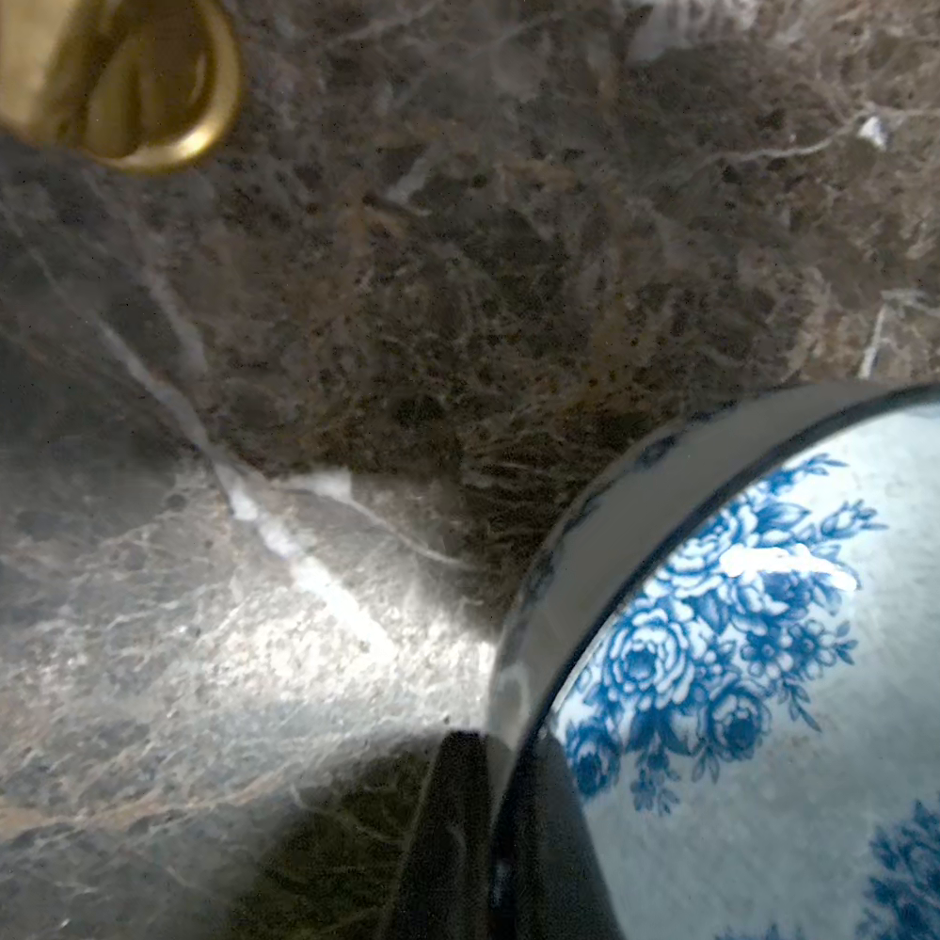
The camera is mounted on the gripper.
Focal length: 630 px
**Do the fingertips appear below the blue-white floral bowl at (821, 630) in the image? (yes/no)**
Yes.

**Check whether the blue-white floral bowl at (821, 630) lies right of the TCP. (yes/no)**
yes

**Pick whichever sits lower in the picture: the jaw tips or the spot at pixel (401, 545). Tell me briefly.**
In the picture, the jaw tips appear lower than the spot at pixel (401, 545).

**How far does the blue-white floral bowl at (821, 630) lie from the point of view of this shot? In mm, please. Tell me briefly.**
142 mm, roughly.

